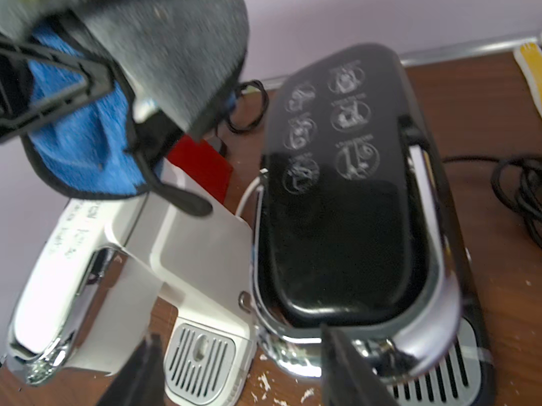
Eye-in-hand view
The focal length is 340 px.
Input: How much does the wrist need to advance for the fingertips to be even with the blue cloth at pixel (81, 143)?
Output: 13.1 cm
Input: What's the distance from the claw tips to the white machine at pixel (127, 251)?
Output: 20.3 cm
Input: I need to point straight at the blue cloth at pixel (81, 143). How much left/right, how much up/down?
Output: left 9.5 cm; up 0.3 cm
